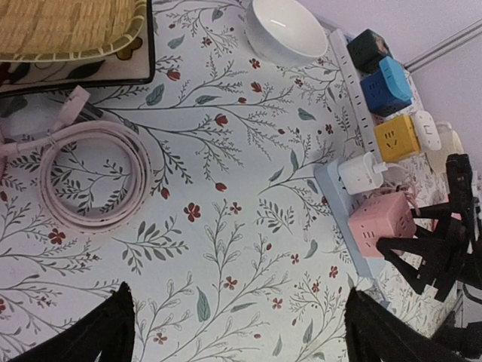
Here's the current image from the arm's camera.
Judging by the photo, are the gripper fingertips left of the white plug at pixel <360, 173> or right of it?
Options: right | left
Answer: left
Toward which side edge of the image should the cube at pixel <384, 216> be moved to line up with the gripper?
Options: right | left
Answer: left
